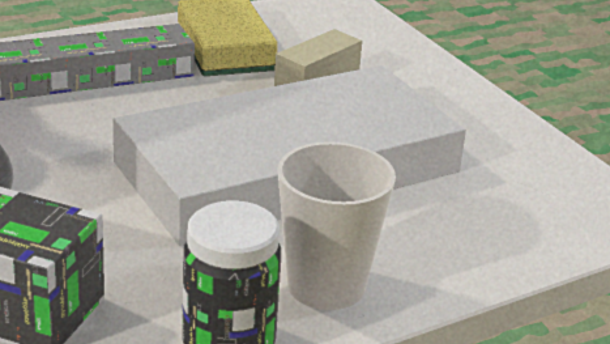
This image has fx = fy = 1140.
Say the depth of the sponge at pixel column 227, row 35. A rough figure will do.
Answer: ~110 cm.
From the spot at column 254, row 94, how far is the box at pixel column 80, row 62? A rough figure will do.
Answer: ~17 cm.
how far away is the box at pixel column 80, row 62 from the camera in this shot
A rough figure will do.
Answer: ~103 cm.
